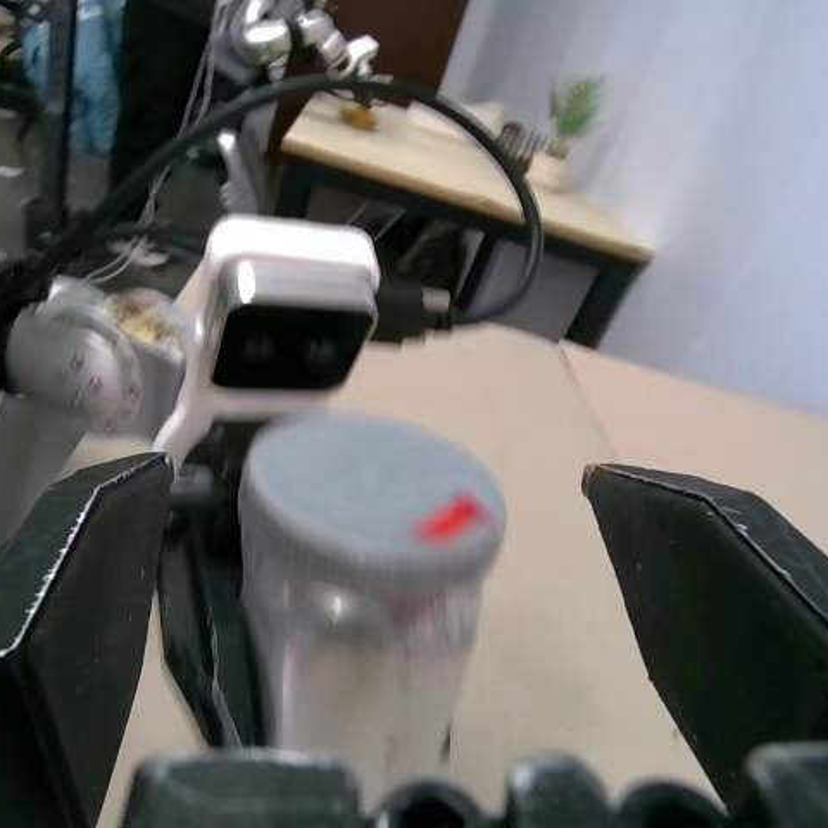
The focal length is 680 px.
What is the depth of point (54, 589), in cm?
6.3
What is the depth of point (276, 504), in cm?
11.0
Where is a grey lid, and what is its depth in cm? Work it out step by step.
Pixel: (373, 490)
Edges: (244, 471), (503, 536)
Apparent span = √((503 − 244)² + (536 − 471)²) = 267 px
Real span ≈ 4.6 cm
Depth = focal length × real span ÷ apparent span = 680 × 4.6 ÷ 267 = 11.7 cm
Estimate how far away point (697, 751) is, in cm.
7.8
